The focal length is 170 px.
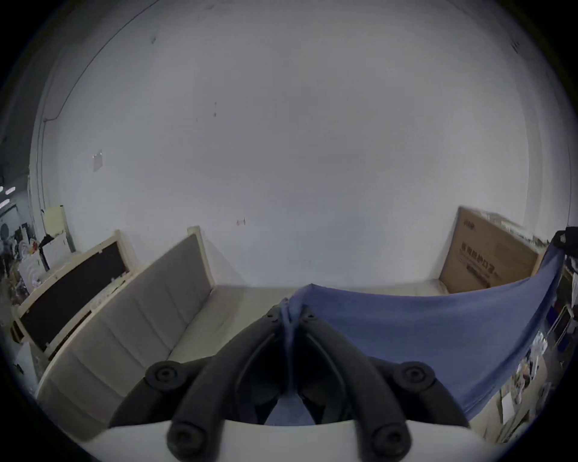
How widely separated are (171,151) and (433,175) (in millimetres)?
1382

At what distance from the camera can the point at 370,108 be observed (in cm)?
56.3

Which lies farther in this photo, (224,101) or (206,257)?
(206,257)

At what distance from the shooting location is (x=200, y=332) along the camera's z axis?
638 millimetres

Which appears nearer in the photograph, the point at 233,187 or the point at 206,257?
the point at 233,187

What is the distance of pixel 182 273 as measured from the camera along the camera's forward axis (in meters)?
0.689

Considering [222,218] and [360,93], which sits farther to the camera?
[222,218]

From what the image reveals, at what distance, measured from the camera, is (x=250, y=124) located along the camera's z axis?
0.653 meters

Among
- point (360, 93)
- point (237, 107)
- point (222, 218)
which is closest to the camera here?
point (360, 93)

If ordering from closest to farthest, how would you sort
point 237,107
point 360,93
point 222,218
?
point 360,93 < point 237,107 < point 222,218

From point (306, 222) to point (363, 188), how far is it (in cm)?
31.2

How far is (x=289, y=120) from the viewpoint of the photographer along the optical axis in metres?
0.632

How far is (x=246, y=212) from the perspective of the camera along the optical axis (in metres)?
0.816

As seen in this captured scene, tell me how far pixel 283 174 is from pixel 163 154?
70.7 centimetres

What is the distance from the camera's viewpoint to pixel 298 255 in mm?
875

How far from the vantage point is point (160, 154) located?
0.730 m

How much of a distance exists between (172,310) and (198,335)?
168 millimetres

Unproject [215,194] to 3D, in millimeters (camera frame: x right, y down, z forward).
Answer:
(-372, -186, 797)

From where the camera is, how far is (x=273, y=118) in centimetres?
63.4

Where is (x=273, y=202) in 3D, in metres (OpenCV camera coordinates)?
(-0.072, -0.136, 0.784)

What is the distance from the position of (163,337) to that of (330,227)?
2.972 ft

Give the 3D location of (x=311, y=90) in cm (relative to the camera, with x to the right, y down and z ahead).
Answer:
(9.6, -60.6, 56.5)

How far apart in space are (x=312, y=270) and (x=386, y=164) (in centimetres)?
64.8
